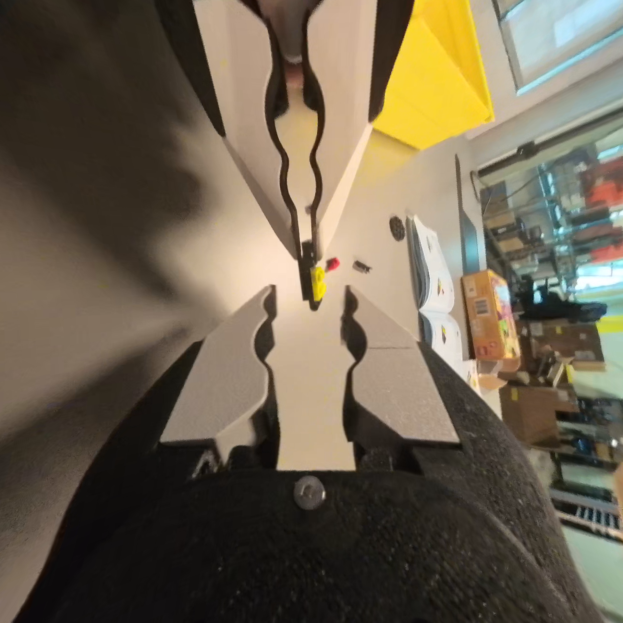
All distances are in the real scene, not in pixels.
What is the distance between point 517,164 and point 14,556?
13.172 ft

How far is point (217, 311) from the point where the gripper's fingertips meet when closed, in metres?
0.06

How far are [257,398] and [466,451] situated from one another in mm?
53

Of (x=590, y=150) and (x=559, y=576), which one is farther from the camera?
(x=590, y=150)

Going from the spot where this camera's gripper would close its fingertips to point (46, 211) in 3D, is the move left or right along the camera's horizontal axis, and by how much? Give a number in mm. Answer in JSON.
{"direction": "left", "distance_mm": 115}

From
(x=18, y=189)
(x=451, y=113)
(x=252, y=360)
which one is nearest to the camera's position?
(x=252, y=360)

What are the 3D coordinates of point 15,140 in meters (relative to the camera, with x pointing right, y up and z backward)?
(-0.125, 0.072, -0.110)

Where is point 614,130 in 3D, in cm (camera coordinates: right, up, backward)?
(320.9, 192.2, -277.2)

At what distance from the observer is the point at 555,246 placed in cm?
386.0

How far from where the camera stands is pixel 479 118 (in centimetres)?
35.9

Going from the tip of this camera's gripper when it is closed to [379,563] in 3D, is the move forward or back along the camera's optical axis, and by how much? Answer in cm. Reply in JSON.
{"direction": "back", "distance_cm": 11.2}

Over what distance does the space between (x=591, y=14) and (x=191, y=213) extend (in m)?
3.70

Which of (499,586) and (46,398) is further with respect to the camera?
(46,398)

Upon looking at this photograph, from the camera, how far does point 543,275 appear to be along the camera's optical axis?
4.46 m

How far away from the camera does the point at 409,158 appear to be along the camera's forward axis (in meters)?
0.41

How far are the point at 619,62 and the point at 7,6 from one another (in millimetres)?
3964

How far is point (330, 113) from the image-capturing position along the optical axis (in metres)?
0.10

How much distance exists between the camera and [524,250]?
3870 mm

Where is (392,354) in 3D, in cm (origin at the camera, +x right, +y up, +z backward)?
(2.7, -1.5, -8.8)

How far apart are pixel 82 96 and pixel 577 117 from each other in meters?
3.68

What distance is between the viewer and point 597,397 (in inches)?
187.07

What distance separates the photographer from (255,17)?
93 millimetres

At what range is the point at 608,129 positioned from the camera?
2.50 m

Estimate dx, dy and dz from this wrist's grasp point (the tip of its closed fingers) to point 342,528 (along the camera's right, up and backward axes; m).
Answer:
(0.006, -0.051, 0.108)

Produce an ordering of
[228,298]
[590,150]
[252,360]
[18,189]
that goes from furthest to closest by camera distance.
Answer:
1. [590,150]
2. [228,298]
3. [18,189]
4. [252,360]

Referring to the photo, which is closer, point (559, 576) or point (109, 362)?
point (559, 576)

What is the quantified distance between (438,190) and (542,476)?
5.80 metres
